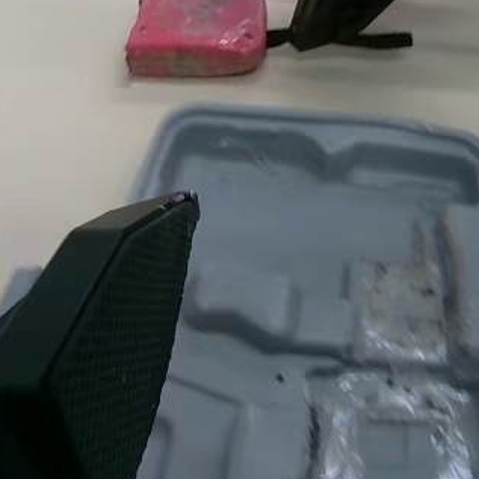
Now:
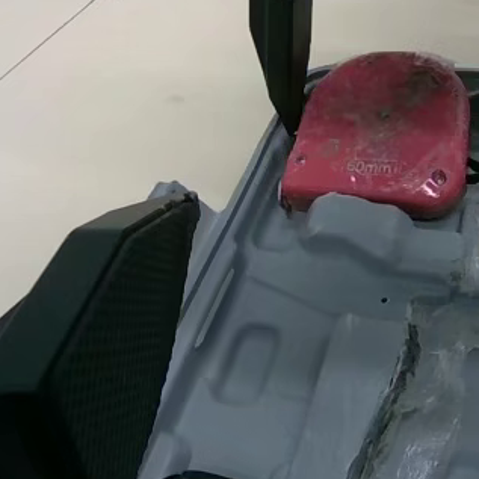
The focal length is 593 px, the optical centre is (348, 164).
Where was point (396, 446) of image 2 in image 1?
out of view
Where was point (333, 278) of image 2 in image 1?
[224, 357]
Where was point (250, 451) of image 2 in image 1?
out of view
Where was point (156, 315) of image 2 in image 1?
on the gripper
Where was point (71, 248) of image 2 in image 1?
on the gripper
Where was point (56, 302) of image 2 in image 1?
on the gripper
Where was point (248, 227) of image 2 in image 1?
hidden
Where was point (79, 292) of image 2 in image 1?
on the gripper
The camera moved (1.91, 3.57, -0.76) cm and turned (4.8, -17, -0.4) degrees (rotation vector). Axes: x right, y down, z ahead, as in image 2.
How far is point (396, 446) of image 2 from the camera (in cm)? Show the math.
In image 1: out of view, so can't triangulate
Estimated depth ≈ 14.0 cm
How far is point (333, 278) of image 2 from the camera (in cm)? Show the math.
In image 1: (224, 357)
Lens distortion: small
With the camera's turn undone = (224, 357) rotated by (-4.8, 17, 0.4) degrees = (399, 410)
Disparity in y = 410 - 278 = 132 px
Pixels from centre = 410 - 164 = 246 px
Depth = (focal length · move down - pixels from centre · move ahead) / disparity = (593 · 3.57 - 246 · (-0.76)) / 132 = (2117.01 - (-186.96)) / 132 = 2303.97 / 132 = 17.5 cm
